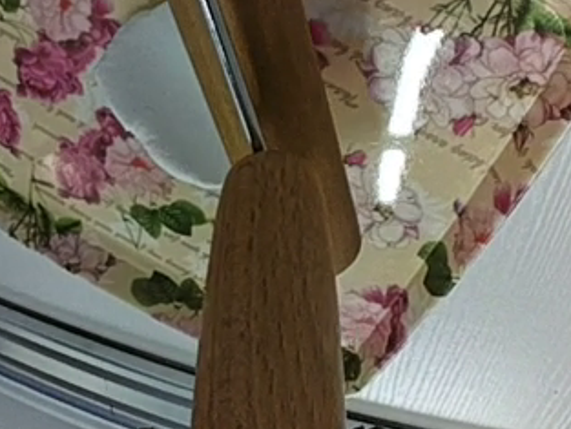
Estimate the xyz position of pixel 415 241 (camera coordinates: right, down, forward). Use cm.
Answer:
(5.0, 1.1, 23.8)

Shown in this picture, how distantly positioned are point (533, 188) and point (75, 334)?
262 mm

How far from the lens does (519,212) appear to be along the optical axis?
0.22 metres

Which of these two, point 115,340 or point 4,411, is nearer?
point 115,340

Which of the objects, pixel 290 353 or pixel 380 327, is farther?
pixel 380 327

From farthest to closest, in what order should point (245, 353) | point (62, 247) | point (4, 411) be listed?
point (4, 411), point (62, 247), point (245, 353)

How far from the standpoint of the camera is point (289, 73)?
0.14 meters

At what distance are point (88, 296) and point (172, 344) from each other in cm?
5.2

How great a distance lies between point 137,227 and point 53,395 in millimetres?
182

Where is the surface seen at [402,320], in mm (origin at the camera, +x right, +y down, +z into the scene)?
(47, 44, 253)

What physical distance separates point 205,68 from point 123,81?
9.7 cm

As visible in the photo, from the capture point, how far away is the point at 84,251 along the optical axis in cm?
29.4

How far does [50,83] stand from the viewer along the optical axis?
0.24 meters

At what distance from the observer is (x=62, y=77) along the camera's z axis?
0.788ft

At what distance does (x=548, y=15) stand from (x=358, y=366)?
16.9cm

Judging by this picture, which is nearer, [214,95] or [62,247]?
[214,95]

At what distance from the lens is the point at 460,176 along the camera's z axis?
0.22 meters

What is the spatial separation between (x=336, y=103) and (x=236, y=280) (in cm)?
11.7

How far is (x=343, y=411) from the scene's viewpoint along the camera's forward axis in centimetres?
9.5

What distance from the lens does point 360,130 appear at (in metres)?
0.21

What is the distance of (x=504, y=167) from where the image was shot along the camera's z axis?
20.4 cm

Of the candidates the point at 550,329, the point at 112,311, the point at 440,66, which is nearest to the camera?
the point at 440,66

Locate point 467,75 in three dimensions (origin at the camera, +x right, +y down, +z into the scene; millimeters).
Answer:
(59, -44, 193)
